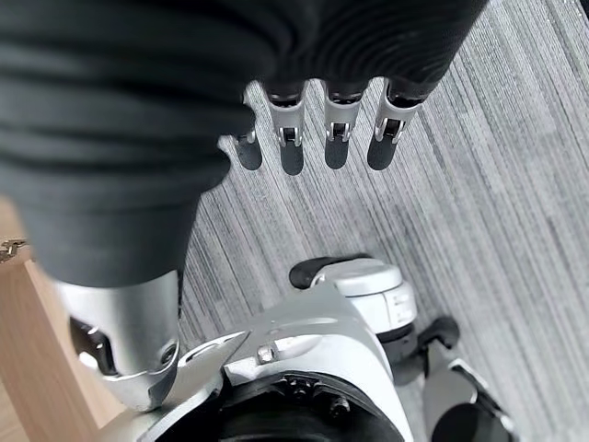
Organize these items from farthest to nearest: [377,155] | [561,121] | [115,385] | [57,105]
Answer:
[561,121] → [377,155] → [115,385] → [57,105]

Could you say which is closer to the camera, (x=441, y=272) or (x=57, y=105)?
(x=57, y=105)

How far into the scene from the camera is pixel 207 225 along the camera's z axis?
0.609 m

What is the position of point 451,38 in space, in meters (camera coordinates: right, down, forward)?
(0.040, -0.046, 0.067)

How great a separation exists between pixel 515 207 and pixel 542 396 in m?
0.353

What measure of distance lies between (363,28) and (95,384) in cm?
76.6

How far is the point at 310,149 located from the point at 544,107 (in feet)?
1.365

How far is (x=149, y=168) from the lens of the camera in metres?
0.049

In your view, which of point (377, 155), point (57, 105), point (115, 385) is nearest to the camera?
point (57, 105)

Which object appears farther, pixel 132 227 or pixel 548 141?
pixel 548 141

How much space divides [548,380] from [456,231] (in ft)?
1.053

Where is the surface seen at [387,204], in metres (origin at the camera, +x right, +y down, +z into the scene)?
(0.205, -0.056, 0.556)

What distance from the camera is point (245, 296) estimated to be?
60.6 cm

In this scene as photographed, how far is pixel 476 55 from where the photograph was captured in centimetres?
52.1

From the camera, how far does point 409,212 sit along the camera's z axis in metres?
0.549

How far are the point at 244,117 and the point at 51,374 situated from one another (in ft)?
2.638

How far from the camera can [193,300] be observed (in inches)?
24.76

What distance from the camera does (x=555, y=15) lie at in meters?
0.494

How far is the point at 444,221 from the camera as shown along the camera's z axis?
540 millimetres

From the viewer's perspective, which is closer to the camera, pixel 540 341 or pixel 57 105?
pixel 57 105

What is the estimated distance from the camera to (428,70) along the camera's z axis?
0.081 meters

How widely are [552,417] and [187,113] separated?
795 mm

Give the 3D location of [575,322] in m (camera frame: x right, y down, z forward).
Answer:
(0.537, 0.161, 0.520)
